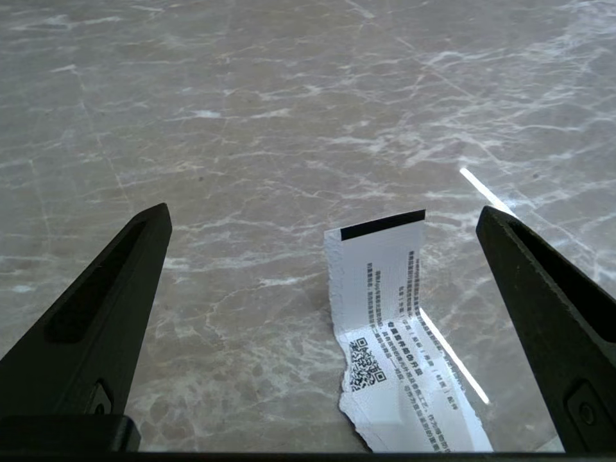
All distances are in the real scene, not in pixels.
* **distance the spot at x=182, y=298 to the spot at x=341, y=175:** 10.2 cm
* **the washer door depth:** No washer door in this image
* **the spot at x=25, y=393 observed depth:** 5.9 cm
